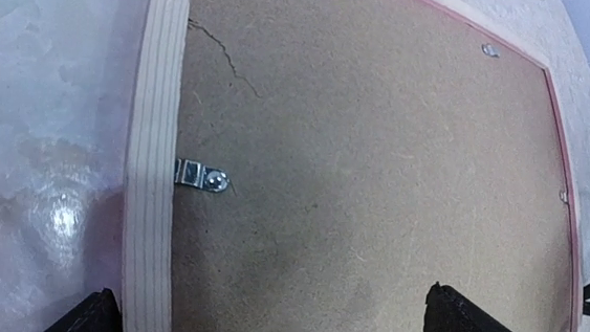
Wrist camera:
Question: Is the backing board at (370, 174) sitting left or right of the fingertips?
Answer: right

Question: How far in front of the tool tip does the small metal clip sit along the gripper's axis, ignoring sideways offset (cm)?
Answer: 4.2

Question: I'm aiming for the pale rail: left or right from here?
Answer: left

Question: on the wrist cam picture how far up or down is the backing board from where the fingers aim
Measure in cm. Use signs: + is down.
Answer: -0.3

Question: As viewed from the wrist camera, by how much is the pale rail above or below the gripper's line (cm)? Count down as positive.
Answer: -2.0

Question: Please report the left/right offset of the small metal clip from the gripper. Measure in cm. Positive means right.
Answer: -2.3

Question: From the fingertips, how far forward (along the gripper axis) is the backing board (cm)?
Answer: 6.8

Question: So how far away from us is the pale rail in this picture (cm)?
Answer: 11.1

